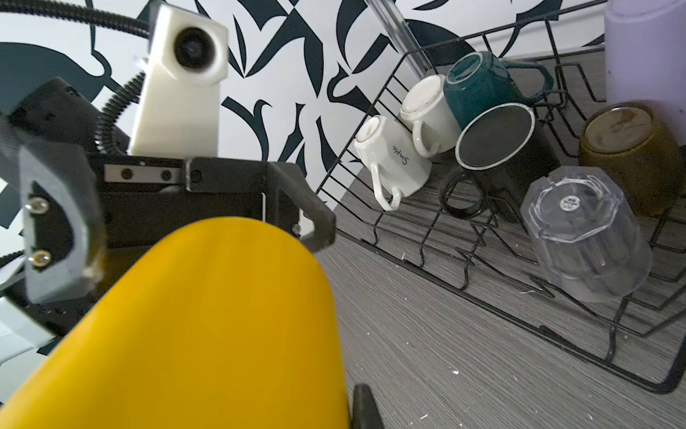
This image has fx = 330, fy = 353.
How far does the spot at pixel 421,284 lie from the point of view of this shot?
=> 451 millimetres
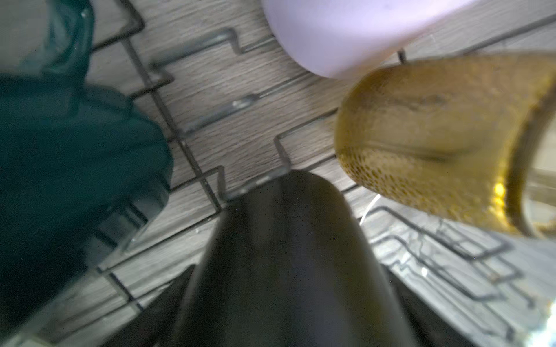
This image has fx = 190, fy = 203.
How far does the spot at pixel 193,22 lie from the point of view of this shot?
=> 112 millimetres
